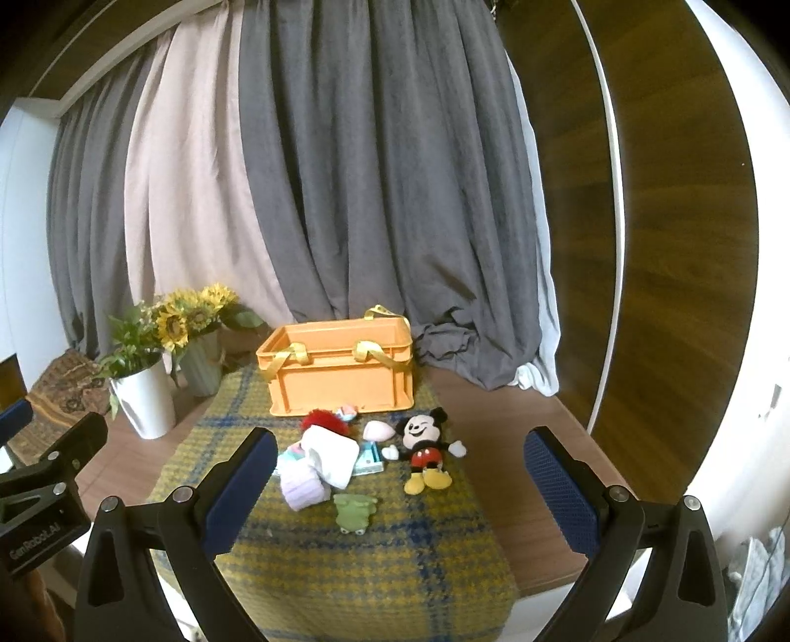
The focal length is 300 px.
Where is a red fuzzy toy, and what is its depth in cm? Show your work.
Pixel: (324, 422)
Opposite edges: (303, 419), (348, 424)
Size in the image = √((348 − 303)² + (424 − 419)²) = 45 px
Actual size ≈ 7.1 cm
Distance from the camera = focal length × actual size ÷ size in the image = 300 × 7.1 ÷ 45 = 47.3 cm
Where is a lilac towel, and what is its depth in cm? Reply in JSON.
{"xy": [304, 489], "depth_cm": 34.5}
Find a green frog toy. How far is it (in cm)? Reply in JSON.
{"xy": [353, 511], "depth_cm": 32.3}
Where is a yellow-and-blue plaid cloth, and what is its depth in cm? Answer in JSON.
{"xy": [346, 558], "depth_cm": 27.9}
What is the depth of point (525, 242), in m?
0.548
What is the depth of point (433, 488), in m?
0.368
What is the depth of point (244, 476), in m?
0.078
